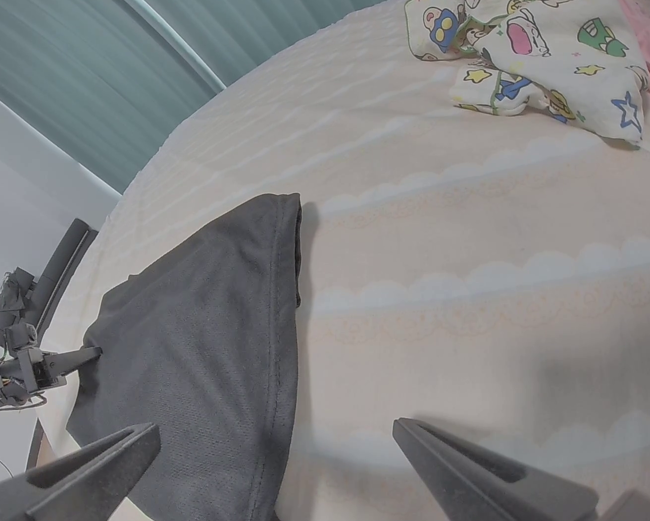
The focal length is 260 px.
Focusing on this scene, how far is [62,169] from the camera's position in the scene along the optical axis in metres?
1.471

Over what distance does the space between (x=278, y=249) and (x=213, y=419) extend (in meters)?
0.114

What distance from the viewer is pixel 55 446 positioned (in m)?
0.186

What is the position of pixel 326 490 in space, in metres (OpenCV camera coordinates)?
(0.006, 0.100, 0.088)

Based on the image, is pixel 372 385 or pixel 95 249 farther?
pixel 95 249

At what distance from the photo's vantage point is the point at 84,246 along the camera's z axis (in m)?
1.617

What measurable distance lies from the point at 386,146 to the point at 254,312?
16.6 cm

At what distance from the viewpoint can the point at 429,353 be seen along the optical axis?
0.110 meters

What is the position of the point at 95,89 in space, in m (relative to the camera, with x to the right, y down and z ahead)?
(-1.499, -1.298, 1.187)

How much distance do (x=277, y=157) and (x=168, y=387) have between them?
0.856 ft

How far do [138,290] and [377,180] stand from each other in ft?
0.886

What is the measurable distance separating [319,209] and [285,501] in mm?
187

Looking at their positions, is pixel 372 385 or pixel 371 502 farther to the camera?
pixel 372 385

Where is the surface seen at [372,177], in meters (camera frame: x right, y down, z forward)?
(0.036, -0.061, 0.193)

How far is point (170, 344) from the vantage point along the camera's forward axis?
6.58 inches

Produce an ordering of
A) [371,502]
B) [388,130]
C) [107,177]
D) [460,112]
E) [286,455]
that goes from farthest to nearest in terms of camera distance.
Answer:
[107,177], [388,130], [460,112], [286,455], [371,502]

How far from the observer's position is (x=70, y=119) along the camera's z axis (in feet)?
4.257

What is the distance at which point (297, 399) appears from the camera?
0.387 ft

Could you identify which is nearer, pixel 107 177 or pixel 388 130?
pixel 388 130

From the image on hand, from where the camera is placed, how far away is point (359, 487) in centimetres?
8.5

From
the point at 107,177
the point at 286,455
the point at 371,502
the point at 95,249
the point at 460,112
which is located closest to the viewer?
the point at 371,502

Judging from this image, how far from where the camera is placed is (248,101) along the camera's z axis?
22.80 inches

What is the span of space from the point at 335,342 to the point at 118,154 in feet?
8.203
